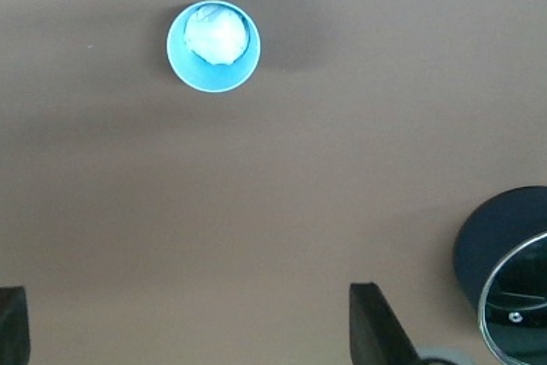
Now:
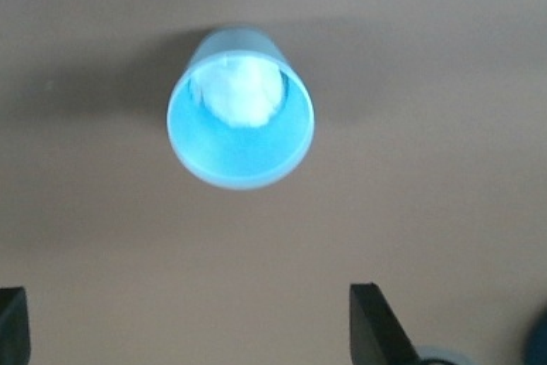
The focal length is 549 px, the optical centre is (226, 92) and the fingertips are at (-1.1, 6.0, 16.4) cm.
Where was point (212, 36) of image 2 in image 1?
[196, 3]
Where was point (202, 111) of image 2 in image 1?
[193, 54]
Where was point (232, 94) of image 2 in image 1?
[212, 41]
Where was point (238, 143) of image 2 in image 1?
[216, 73]
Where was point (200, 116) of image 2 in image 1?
[191, 56]
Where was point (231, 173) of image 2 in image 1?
[212, 88]
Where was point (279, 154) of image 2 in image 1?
[241, 74]
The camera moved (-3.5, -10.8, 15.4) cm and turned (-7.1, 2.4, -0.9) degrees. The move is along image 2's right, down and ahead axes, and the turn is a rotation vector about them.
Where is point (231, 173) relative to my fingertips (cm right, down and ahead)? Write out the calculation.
In image 1: (212, 88)
Lens distortion: small
Without the rotation = (212, 88) rotated by (7.1, -2.4, 0.9) degrees = (189, 19)
Disparity in y = 19 − 173 = -154 px
Pixels from centre = 19 − 92 = -73 px
Depth = (focal length × move down − pixels from centre × move ahead) ÷ disparity = (549 × (-10.8) − (-73) × 15.4) ÷ (-154) = (-5929.2 − (-1124.2)) ÷ (-154) = -4805 ÷ (-154) = 31.2 cm
Right of the camera = (x − centre x) × depth ÷ focal length = (231 − 226) × 31.2 ÷ 549 = 0.3 cm
Down from the camera = (y − centre y) × depth ÷ focal length = (173 − 92) × 31.2 ÷ 549 = 4.6 cm
From the fingertips = (right, down, depth) − fingertips = (0.3, 4.6, 31.2) − (-1.1, 6.0, 16.4) = (1.4, -1.4, 14.8) cm
Between the fingers? no
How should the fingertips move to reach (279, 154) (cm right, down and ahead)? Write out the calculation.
In image 1: (241, 74)
Lens distortion: small
Without the rotation = (241, 74) rotated by (7.1, -2.4, 0.9) degrees = (219, 5)
Disparity in y = 5 − 154 = -149 px
Pixels from centre = 5 − 92 = -87 px
Depth = (focal length × move down − pixels from centre × move ahead) ÷ disparity = (549 × (-10.8) − (-87) × 15.4) ÷ (-149) = (-5929.2 − (-1339.8)) ÷ (-149) = -4589.4 ÷ (-149) = 30.8 cm
Right of the camera = (x − centre x) × depth ÷ focal length = (279 − 226) × 30.8 ÷ 549 = 3.0 cm
Down from the camera = (y − centre y) × depth ÷ focal length = (154 − 92) × 30.8 ÷ 549 = 3.5 cm
From the fingertips = (right, down, depth) − fingertips = (3.0, 3.5, 30.8) − (-1.1, 6.0, 16.4) = (4.1, -2.5, 14.4) cm
Between the fingers? no
